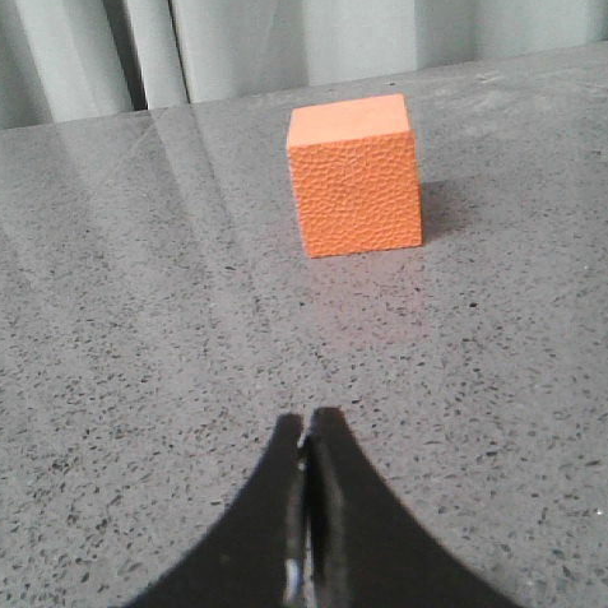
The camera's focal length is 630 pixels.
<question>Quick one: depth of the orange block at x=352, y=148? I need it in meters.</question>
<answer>I'd estimate 0.287 m.</answer>
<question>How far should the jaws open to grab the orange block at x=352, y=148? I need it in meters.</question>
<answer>I'd estimate 0.058 m.</answer>
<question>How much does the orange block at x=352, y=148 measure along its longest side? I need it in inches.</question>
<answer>I'd put the orange block at x=352, y=148 at 3.2 in.</answer>
